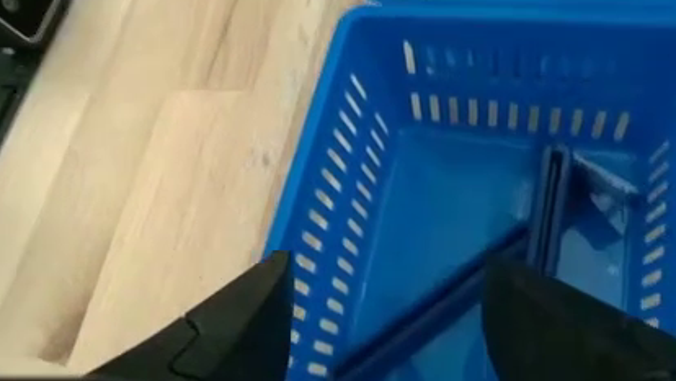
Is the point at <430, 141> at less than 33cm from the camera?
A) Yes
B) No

A)

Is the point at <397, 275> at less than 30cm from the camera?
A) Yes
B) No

A)

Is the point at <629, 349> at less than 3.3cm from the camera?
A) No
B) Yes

A)

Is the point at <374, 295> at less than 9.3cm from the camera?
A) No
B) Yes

A)

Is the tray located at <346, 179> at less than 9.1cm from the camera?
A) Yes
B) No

B)

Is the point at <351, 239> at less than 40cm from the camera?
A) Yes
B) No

A)

